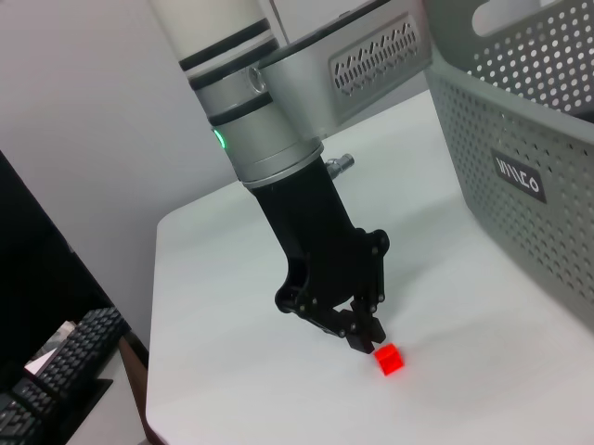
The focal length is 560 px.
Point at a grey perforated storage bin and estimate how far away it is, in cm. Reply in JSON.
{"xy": [522, 155], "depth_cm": 32.3}
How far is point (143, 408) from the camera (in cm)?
84.6
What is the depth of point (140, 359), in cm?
103.9
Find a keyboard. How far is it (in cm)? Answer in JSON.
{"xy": [75, 363], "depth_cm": 93.1}
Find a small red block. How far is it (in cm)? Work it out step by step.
Location: (388, 357)
Edges: (383, 346), (395, 370)
Span in pixels = sqrt((395 - 383)^2 + (370 - 346)^2) = 27 px
Real span: about 1.8 cm
Distance = focal length * real span / span in pixels = 560 * 1.8 / 27 = 37.3 cm
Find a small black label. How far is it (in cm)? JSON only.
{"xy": [522, 176], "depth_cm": 33.7}
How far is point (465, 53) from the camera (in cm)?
49.2
